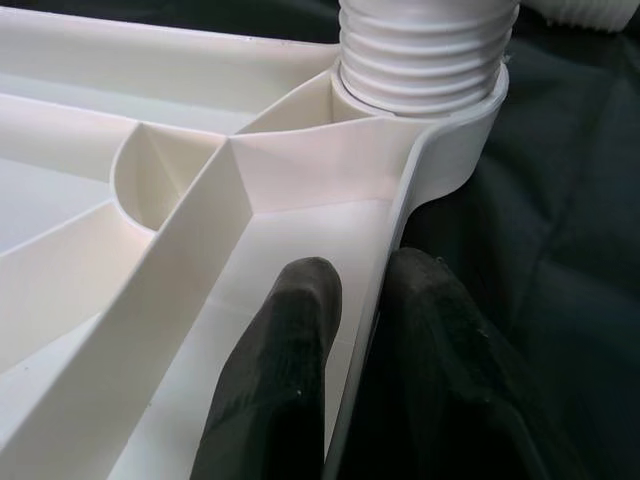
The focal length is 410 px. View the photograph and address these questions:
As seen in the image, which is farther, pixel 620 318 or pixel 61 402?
pixel 620 318

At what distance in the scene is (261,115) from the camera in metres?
0.151

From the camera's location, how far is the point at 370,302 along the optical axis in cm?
8.8

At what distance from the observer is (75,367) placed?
0.301 ft

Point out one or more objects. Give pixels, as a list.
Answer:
- corner socket (452, 152)

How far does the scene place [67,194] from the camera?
0.174 metres

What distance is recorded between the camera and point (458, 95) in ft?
0.391

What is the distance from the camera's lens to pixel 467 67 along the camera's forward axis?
0.113m

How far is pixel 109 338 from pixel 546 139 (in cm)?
17.8

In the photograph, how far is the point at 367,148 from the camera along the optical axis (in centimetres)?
13.1

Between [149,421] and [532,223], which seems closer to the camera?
[149,421]

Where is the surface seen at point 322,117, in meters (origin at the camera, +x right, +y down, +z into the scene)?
(-0.001, -0.046, 0.153)

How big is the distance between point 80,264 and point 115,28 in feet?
0.422

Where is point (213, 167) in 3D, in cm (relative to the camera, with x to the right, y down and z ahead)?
(-3.7, -2.3, 13.4)

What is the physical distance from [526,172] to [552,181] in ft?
0.033

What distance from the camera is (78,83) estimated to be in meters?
0.225

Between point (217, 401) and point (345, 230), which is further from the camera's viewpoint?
point (345, 230)

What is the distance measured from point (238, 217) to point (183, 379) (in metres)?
0.061
